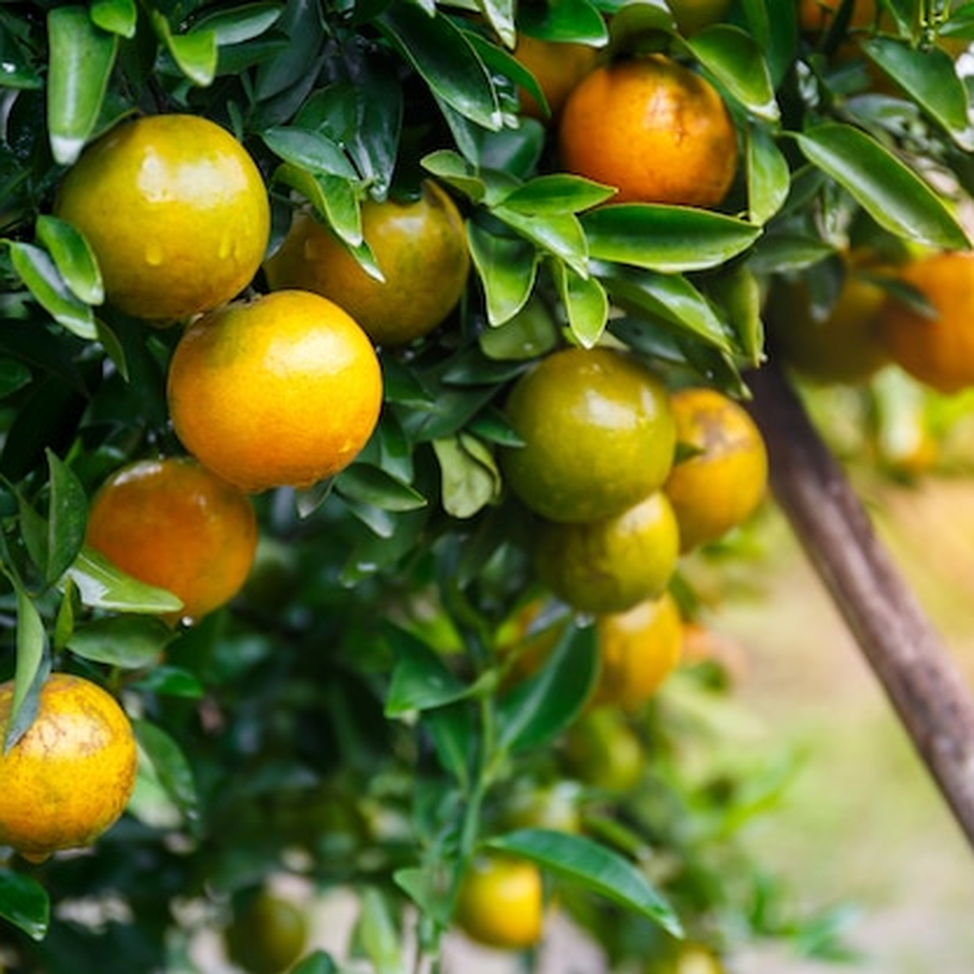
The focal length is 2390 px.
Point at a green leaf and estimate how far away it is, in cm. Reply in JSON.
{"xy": [592, 872], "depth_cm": 86.6}
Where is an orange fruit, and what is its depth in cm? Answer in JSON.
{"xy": [274, 391], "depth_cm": 70.2}
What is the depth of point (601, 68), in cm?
78.0
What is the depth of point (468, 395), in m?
0.804
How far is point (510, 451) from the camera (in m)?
0.814
